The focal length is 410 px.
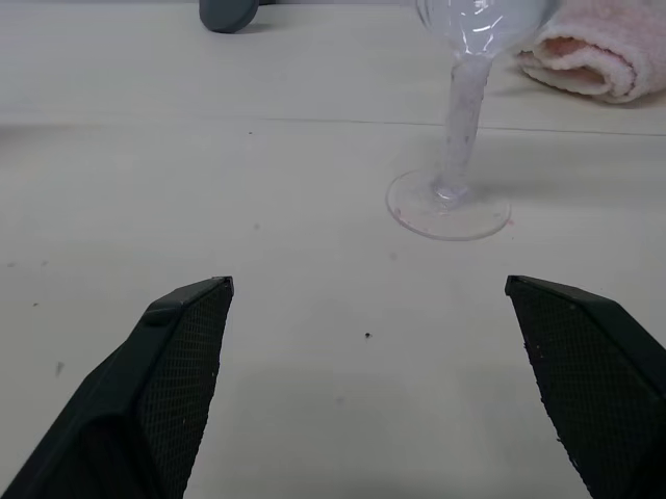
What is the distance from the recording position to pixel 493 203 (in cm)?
24.6

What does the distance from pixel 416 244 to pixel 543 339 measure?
0.456 ft

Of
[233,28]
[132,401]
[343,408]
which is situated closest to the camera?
[132,401]

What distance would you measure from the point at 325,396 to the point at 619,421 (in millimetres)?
107

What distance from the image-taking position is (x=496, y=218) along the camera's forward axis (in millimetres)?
238

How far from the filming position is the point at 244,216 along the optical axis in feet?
0.804

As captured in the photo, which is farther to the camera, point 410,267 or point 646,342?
point 410,267

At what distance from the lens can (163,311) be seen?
0.076m

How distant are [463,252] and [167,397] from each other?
0.184 meters

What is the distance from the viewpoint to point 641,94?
32.2 cm

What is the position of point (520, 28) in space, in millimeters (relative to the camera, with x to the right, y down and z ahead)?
(78, -92, 169)

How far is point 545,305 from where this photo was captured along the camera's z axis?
88 millimetres

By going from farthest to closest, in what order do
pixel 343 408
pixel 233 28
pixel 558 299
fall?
1. pixel 233 28
2. pixel 343 408
3. pixel 558 299

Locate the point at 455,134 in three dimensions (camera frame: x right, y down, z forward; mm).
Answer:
(66, -62, 218)

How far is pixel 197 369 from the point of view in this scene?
7.9 cm

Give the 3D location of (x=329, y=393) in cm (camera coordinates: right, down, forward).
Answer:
(-0.1, 5.5, 15.7)

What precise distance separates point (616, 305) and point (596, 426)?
0.074ft

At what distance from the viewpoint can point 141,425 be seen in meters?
0.059

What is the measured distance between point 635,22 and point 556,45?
55 millimetres

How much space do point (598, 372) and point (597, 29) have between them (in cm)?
34.7

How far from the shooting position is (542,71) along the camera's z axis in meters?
0.350

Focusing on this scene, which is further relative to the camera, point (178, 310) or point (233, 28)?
point (233, 28)

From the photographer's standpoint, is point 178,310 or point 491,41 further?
point 491,41
